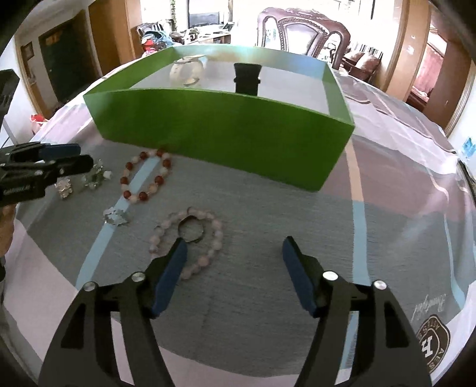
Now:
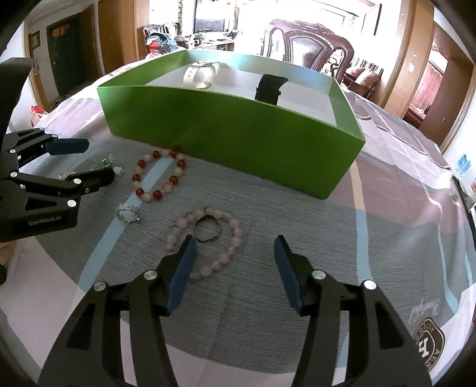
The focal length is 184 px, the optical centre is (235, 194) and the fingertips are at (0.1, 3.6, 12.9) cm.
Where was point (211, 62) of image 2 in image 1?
[197, 56]
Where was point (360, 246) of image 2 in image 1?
[357, 241]
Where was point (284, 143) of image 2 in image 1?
[266, 134]
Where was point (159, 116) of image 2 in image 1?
[142, 118]
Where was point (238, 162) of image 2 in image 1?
[223, 158]
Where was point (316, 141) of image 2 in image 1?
[300, 130]
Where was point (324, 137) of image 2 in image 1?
[309, 125]
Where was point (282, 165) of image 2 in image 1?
[268, 158]
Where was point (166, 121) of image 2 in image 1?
[149, 121]
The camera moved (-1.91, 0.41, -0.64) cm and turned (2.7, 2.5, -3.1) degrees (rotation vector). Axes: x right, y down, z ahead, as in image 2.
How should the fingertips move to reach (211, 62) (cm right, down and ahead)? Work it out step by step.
Same point in image 1: (197, 56)
Lens distortion: too large to triangulate
Depth by eye ≈ 23.5 cm
Right of the camera ≈ -3.8 cm
Down from the camera ≈ -20.9 cm
From the fingertips = (right, down, depth) − fingertips = (-3.8, -20.9, 23.5) − (0.1, 3.6, 12.9) = (-3.9, -24.5, 10.6) cm
If I closed now, would that point be between the fingertips? no
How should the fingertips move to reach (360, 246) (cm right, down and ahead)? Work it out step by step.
Same point in image 1: (357, 241)
Lens distortion: too large to triangulate
Depth by eye ≈ 13.6 cm
Right of the camera ≈ 11.5 cm
Down from the camera ≈ 4.9 cm
From the fingertips = (right, down, depth) − fingertips = (11.5, 4.9, 13.6) − (0.1, 3.6, 12.9) = (11.4, 1.3, 0.7) cm
If I closed now, would that point be between the fingertips? no
